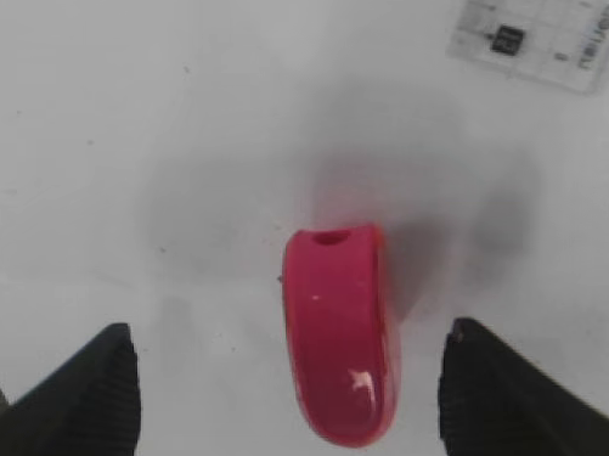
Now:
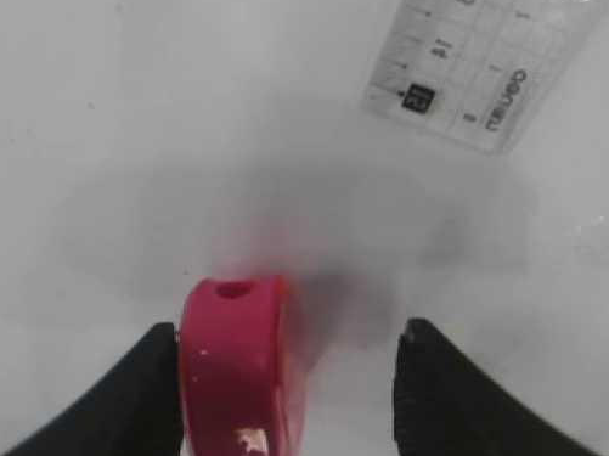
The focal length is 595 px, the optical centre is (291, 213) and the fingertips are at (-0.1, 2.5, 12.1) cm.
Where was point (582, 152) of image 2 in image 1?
out of view
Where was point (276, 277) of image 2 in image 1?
[369, 226]
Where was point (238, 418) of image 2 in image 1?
[343, 362]
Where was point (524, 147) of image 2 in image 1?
out of view
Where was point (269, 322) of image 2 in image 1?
[369, 266]
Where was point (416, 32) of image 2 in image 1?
out of view
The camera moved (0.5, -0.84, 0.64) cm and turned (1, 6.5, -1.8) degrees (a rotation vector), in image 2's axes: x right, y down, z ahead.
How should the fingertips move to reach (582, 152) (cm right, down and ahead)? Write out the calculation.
Same point in image 1: out of view, so can't triangulate
Depth: about 11.9 cm
Right of the camera = (x - centre x) * depth / focal length = (582 - 291) * 11.9 / 595 = 5.8 cm
Down from the camera = (y - centre y) * depth / focal length = (152 - 213) * 11.9 / 595 = -1.2 cm
Offset = (right, down, depth) - fingertips = (5.8, -1.2, 11.9) - (-0.1, 2.5, 12.1) = (5.9, -3.7, -0.2) cm
Between the fingers? no
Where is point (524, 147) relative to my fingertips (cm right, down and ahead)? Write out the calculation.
Same point in image 1: out of view, so can't triangulate
Depth: about 11.9 cm
Right of the camera = (x - centre x) * depth / focal length = (524 - 291) * 11.9 / 595 = 4.7 cm
Down from the camera = (y - centre y) * depth / focal length = (147 - 213) * 11.9 / 595 = -1.3 cm
Offset = (right, down, depth) - fingertips = (4.7, -1.3, 11.9) - (-0.1, 2.5, 12.1) = (4.8, -3.8, -0.2) cm
Between the fingers? no
